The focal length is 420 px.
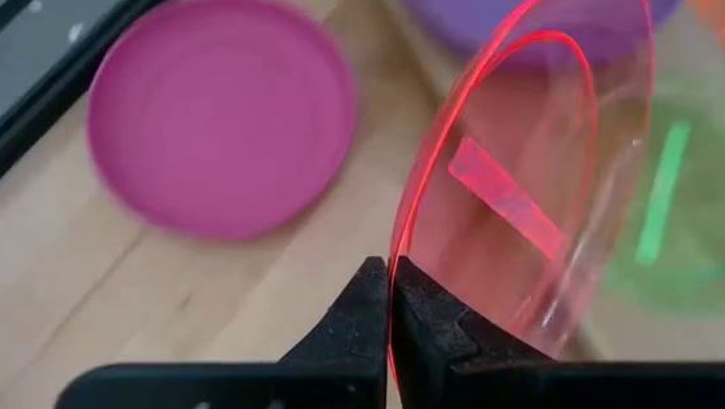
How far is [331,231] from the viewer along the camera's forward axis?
30.0 cm

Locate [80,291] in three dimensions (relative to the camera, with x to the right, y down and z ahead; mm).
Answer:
(-197, 61, 283)

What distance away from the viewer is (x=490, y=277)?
0.521 feet

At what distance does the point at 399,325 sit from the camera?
0.085 m

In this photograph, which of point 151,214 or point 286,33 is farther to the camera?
point 286,33

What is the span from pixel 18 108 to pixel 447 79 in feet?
1.024

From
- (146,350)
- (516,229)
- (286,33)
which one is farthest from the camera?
(286,33)

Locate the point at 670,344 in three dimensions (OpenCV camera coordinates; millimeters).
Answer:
(179, 82, 247)

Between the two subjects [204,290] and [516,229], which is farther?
[204,290]

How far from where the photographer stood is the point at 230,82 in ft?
1.058

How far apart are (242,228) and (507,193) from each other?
18.5cm

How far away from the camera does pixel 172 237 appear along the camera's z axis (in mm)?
295

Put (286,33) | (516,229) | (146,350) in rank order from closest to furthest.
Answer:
(516,229), (146,350), (286,33)

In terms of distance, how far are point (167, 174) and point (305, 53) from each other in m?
0.139

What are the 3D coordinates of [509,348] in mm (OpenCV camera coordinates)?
(22, 21, 62)

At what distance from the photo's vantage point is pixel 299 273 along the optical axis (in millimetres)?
292

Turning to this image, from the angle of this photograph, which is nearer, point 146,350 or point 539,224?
point 539,224

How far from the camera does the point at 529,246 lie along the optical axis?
0.564 feet

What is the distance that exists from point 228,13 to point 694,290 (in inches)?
14.73

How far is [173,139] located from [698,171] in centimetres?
36.0

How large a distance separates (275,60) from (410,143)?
12.4 cm

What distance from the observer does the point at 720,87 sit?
0.960 ft

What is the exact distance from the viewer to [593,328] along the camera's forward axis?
0.247 meters
